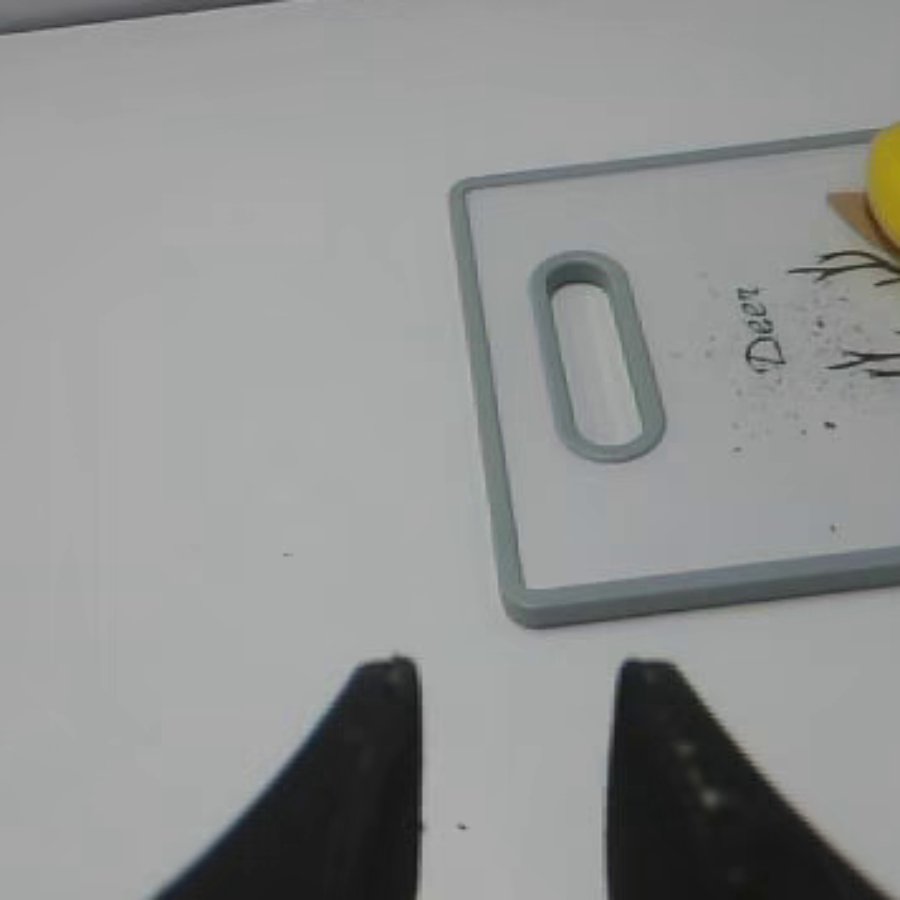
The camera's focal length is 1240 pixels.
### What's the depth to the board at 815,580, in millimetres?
408

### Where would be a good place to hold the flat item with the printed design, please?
By the rim of its handle slot

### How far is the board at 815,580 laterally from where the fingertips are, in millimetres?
right 103

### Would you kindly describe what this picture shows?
Two black gripper fingers point towards a white cutting board with a grey-green border and the word "Deer" on it, lying on a white surface with part of a rounded yellow object at the right edge.

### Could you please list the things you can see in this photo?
Cutting board, yellow object, black gripper fingers, white surface

